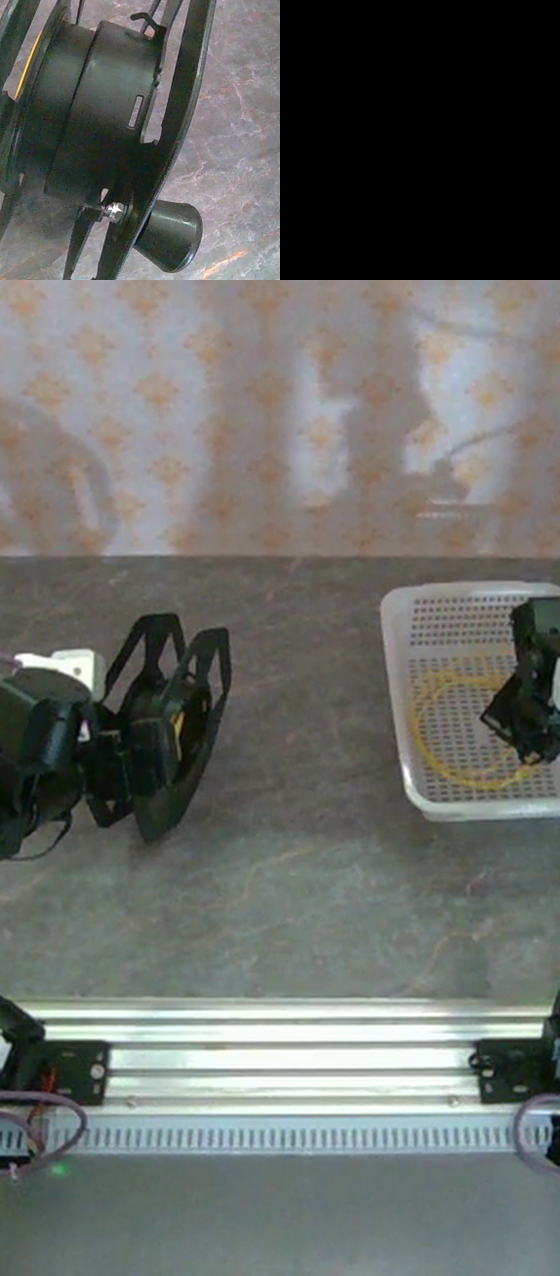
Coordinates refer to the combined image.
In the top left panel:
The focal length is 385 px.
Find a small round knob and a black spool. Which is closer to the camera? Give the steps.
Small round knob: pixel (170, 233), depth ≈ 15.7 cm
Black spool: pixel (92, 118), depth ≈ 20.0 cm
Compare the depths: 15.7 < 20.0
Answer: small round knob
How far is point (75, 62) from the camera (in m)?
0.20
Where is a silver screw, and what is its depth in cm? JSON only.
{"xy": [114, 209], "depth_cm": 16.2}
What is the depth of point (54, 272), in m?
0.34
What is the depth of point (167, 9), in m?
0.22
